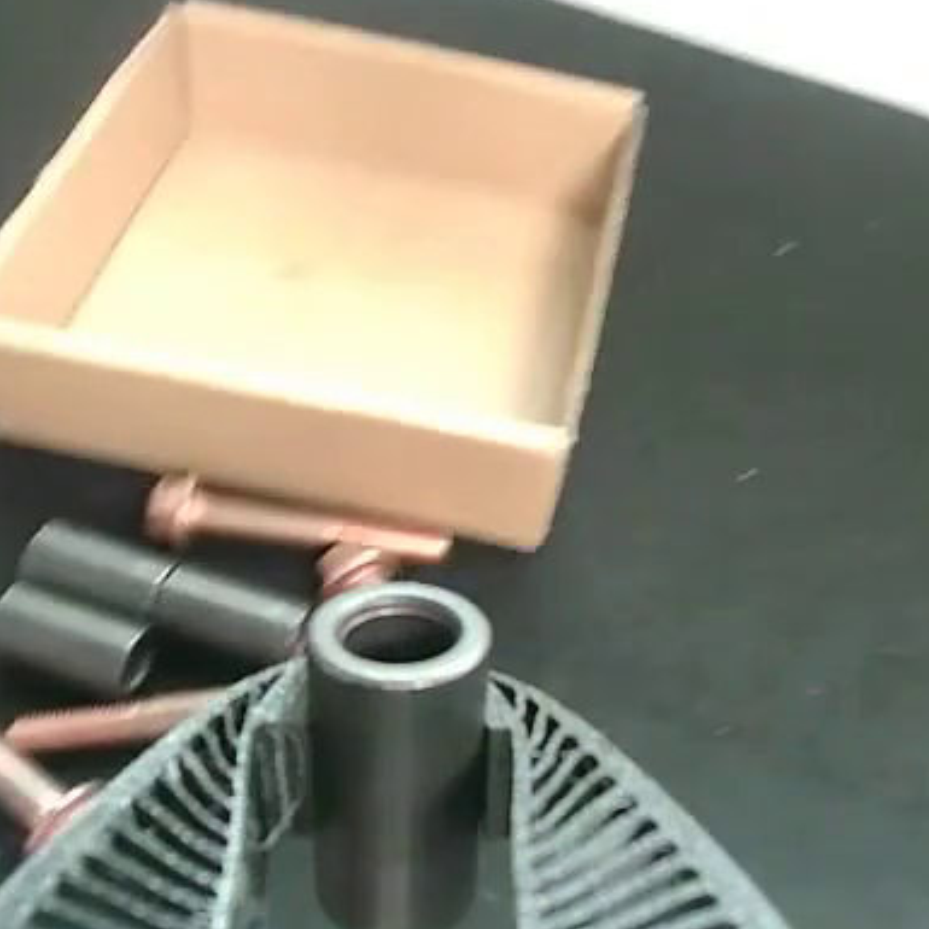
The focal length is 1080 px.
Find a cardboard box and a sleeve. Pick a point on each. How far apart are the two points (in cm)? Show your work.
Cardboard box: at (273, 442), depth: about 26.9 cm
Sleeve: at (394, 756), depth: about 11.8 cm
Difference in the image plane: about 6.1 cm
Depth difference = 26.9 - 11.8 = 15.1 cm
Straight-line distance = sqrt(difference in the image plane^2 + depth difference^2) = sqrt(6.1^2 + 15.1^2) = 16.3 cm
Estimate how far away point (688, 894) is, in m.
0.093
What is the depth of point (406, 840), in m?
0.124
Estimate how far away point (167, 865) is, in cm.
9.6
